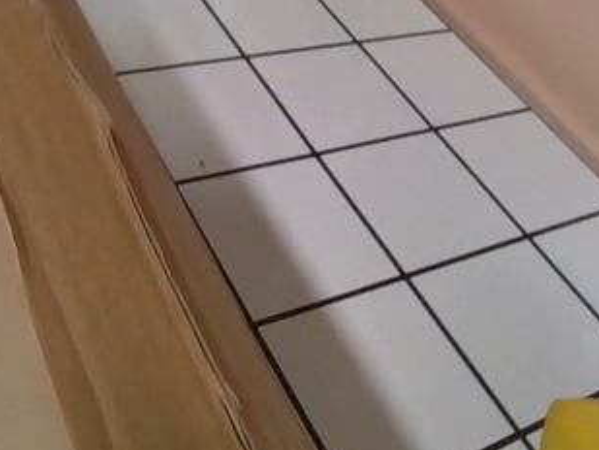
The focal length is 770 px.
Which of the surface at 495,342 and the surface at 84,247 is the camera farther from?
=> The surface at 495,342.
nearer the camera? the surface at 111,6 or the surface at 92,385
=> The surface at 92,385.
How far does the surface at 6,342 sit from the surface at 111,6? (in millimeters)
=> 383 mm.
